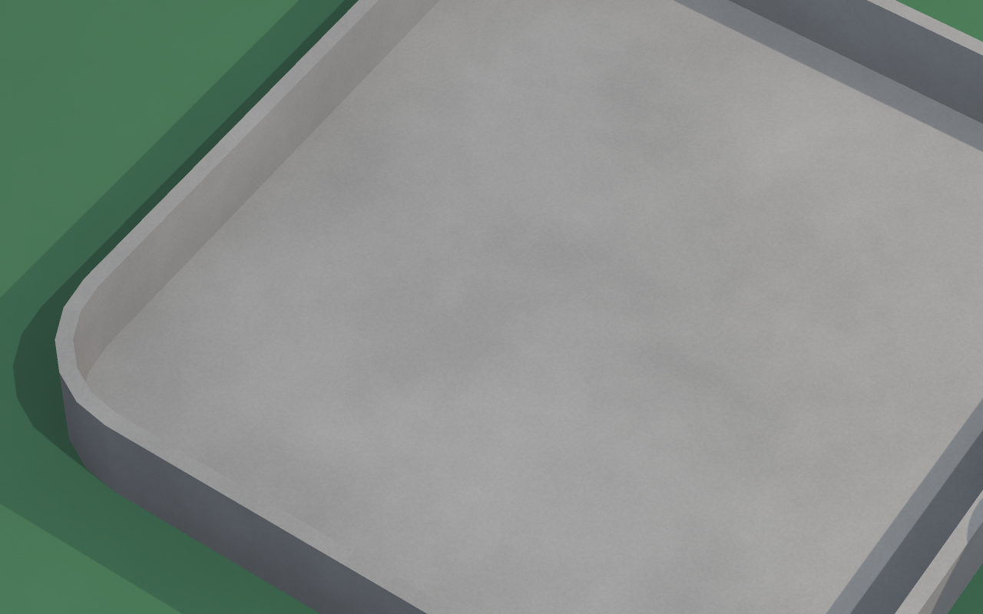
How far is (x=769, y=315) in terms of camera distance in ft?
2.87

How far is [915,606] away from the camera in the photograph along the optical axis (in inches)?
30.79

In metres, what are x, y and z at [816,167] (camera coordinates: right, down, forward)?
(0.094, -0.040, 0.907)

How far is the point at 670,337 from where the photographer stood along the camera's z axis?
2.847 feet

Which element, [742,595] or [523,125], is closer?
[742,595]

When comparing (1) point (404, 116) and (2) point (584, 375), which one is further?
(1) point (404, 116)

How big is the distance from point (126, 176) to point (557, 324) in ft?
0.44

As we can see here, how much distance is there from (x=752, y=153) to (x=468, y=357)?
0.11 metres

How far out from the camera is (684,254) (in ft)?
2.91

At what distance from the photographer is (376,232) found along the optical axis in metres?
0.89

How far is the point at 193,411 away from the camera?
0.85 metres

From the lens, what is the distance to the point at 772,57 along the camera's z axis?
0.93 metres

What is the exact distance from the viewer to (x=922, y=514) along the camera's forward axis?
83.2cm

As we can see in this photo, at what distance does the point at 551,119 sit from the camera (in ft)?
3.01

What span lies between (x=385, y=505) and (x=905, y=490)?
0.14 m

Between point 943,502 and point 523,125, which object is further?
point 523,125

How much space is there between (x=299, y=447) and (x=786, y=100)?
189mm

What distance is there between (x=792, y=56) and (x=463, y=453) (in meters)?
0.18

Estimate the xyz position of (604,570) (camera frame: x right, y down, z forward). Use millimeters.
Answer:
(30, 69, 819)

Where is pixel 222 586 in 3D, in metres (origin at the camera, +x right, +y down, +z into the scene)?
(-0.070, 0.073, 0.817)

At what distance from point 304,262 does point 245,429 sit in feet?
0.20
